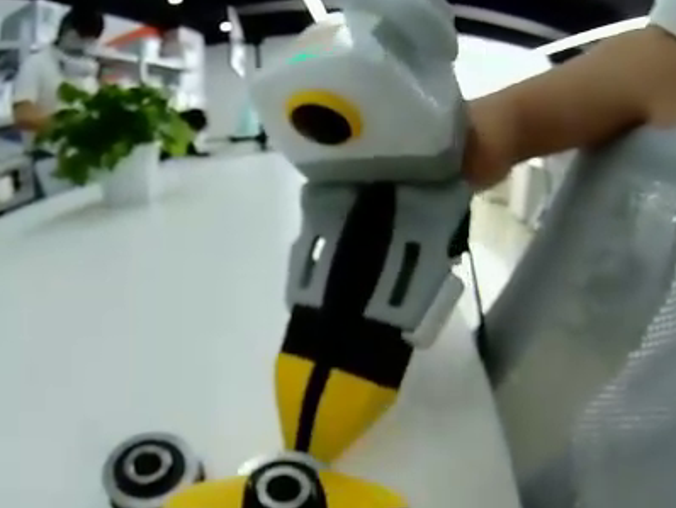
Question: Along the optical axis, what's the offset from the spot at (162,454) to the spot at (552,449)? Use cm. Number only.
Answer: 4.3

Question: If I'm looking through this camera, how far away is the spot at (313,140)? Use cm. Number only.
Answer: 12.1

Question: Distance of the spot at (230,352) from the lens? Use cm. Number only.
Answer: 21.5

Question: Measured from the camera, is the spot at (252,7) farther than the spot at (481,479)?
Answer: yes

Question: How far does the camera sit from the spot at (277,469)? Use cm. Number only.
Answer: 11.3

